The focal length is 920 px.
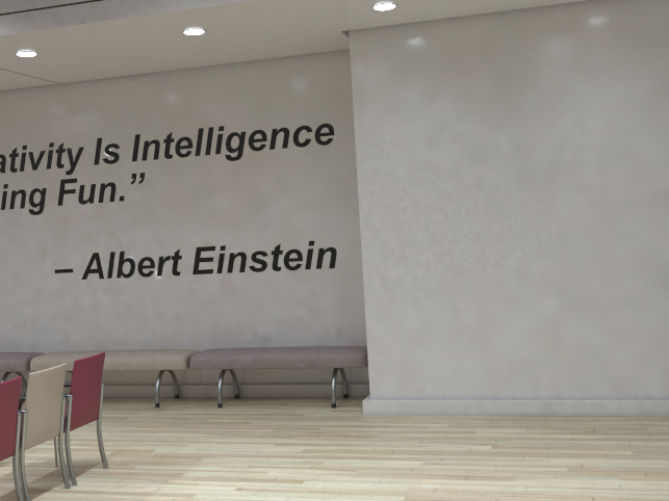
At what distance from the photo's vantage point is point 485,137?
8155 mm

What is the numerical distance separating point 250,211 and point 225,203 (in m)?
0.29

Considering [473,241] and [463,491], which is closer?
[463,491]

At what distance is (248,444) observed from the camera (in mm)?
7506

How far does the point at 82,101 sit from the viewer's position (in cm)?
1005

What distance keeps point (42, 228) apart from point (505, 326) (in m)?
5.29

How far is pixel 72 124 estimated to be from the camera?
10.1 metres

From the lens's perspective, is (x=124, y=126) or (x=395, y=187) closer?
(x=395, y=187)

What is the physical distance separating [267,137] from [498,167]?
258 centimetres

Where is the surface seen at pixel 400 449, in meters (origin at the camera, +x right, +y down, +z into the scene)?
(0.50, 1.52, 7.10)

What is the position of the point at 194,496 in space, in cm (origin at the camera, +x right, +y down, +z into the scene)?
(-93, 163, 608)

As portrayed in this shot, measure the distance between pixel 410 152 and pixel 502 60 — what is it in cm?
111

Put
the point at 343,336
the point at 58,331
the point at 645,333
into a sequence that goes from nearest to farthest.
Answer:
the point at 645,333
the point at 343,336
the point at 58,331

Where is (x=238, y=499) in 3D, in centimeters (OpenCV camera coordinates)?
(-62, 161, 597)

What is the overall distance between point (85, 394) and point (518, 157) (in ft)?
13.6

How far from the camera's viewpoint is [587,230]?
7974 mm

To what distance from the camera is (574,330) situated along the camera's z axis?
803 cm

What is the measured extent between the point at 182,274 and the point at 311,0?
12.3 ft

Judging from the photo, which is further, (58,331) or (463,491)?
(58,331)

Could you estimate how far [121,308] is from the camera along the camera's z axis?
32.9ft

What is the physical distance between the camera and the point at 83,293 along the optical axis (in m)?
10.1

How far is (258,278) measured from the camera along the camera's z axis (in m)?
9.63

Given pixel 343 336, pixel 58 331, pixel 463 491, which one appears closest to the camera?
pixel 463 491
